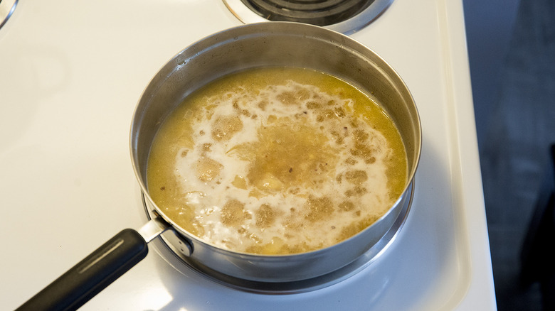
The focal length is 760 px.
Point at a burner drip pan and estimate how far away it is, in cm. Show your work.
Position in the image: (276, 287)
Opposite edges: (171, 265), (391, 242)
Size in pixels = sqrt((391 - 171)^2 + (265 - 242)^2) = 221 px
Actual size ≈ 17.0 cm
Distance = focal length * actual size / size in pixels = 760 * 17.0 / 221 = 58.5 cm
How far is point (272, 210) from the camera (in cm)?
59.1
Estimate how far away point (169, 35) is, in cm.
69.0
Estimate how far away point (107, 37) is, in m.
0.689
